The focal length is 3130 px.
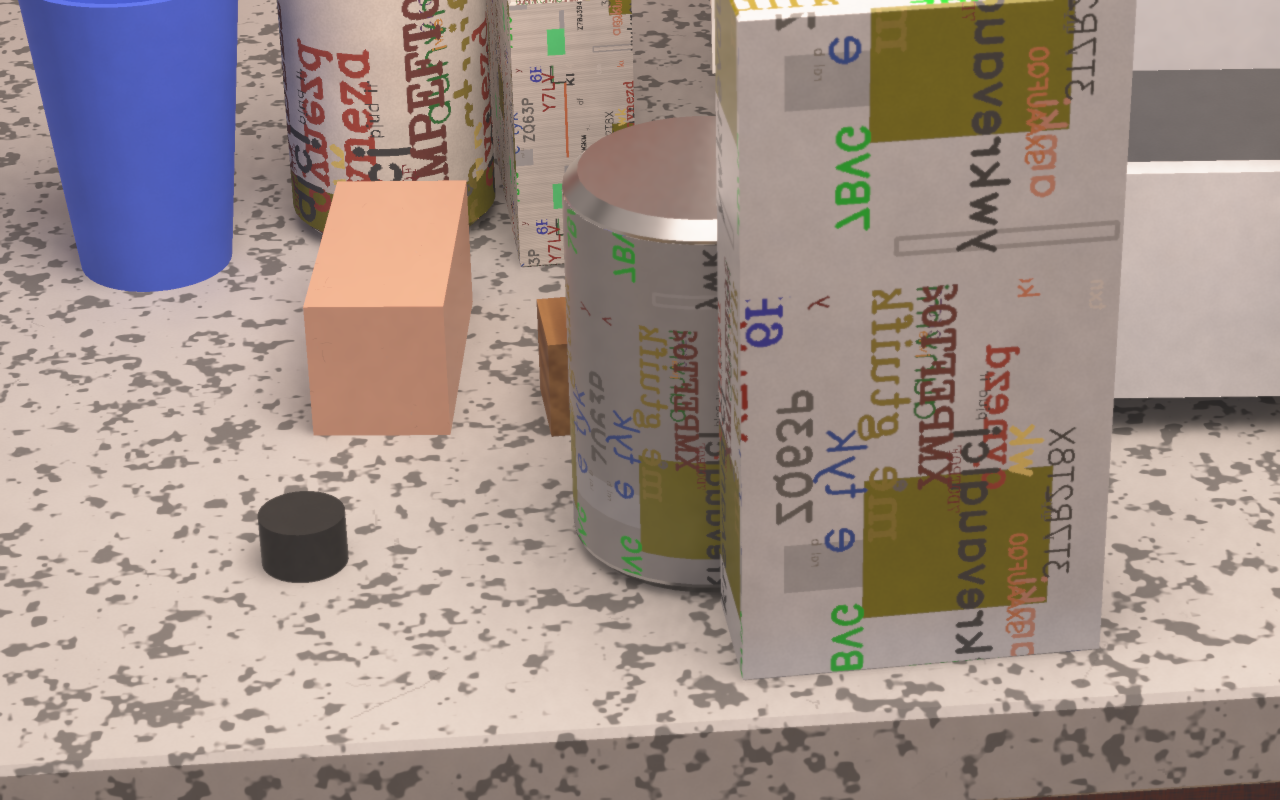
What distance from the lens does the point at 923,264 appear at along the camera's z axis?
749 mm

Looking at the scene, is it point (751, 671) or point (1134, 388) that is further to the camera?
point (1134, 388)

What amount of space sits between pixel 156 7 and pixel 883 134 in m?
0.305

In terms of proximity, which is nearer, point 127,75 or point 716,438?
point 716,438

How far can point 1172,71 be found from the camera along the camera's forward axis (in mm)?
1106

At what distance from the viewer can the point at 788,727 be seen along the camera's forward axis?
2.574 feet

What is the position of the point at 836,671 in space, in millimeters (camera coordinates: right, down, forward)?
(50, 70, 801)

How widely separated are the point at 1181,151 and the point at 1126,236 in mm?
178

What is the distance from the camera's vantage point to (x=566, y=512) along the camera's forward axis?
87.6cm

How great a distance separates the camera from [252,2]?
4.033 feet

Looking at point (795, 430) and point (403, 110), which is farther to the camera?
point (403, 110)

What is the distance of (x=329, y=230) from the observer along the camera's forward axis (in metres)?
0.944

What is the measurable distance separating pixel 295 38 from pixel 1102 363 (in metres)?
0.340

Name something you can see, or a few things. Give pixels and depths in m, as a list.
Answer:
- block (389, 309): 0.898 m

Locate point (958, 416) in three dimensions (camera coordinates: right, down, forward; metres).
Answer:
(0.078, 0.004, 0.770)

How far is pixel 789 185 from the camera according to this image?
73.5 cm

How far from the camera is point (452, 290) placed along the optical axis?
3.037 feet

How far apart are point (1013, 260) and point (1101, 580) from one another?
0.096 meters
